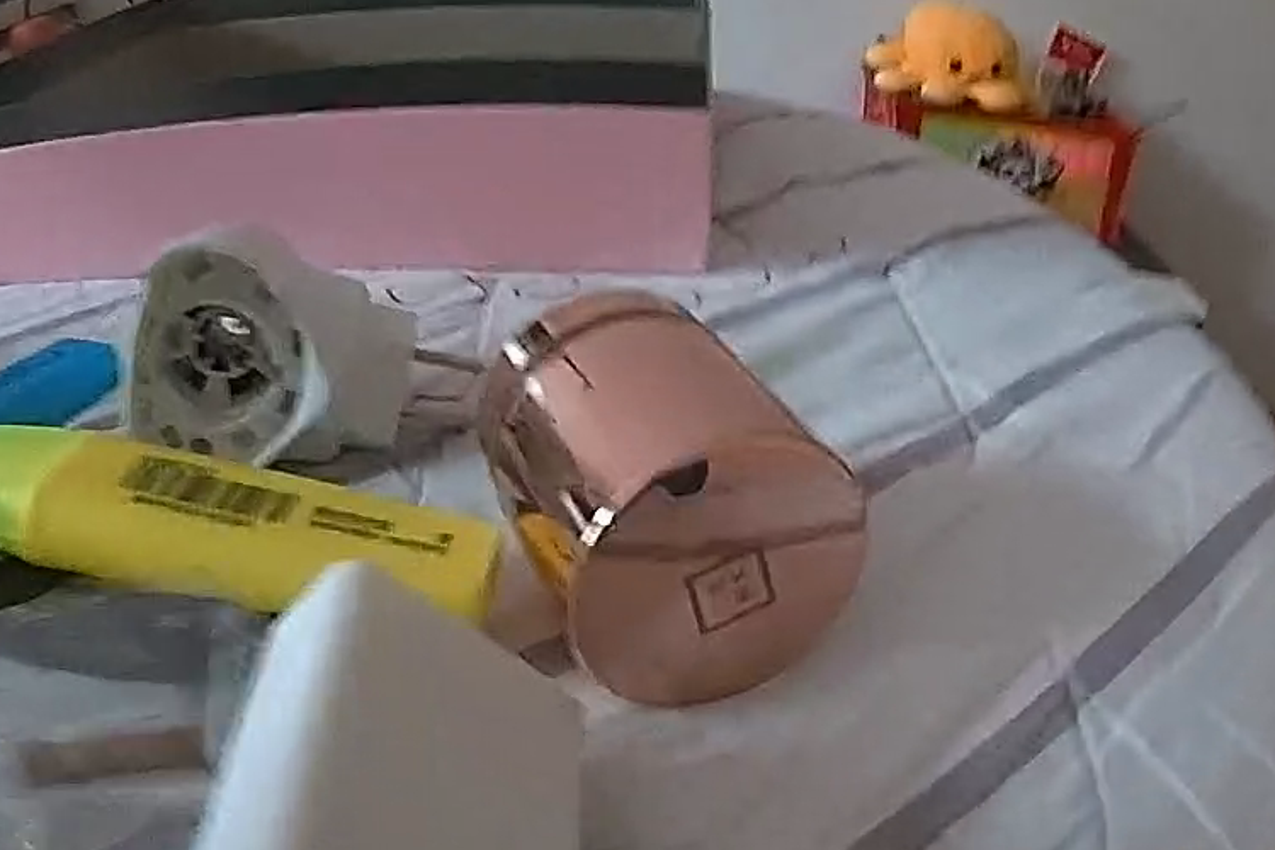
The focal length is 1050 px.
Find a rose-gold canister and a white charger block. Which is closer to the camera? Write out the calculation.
Rose-gold canister: pixel (684, 509), depth: about 13.8 cm
White charger block: pixel (395, 832), depth: about 9.7 cm
Compare the depths: 9.7 < 13.8
Closer: white charger block
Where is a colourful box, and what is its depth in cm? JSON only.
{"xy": [1041, 160], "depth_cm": 109.1}
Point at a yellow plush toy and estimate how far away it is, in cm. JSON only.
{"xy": [947, 50], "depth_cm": 104.3}
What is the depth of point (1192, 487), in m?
0.195
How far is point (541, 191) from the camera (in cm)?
26.5
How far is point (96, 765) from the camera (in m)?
0.129
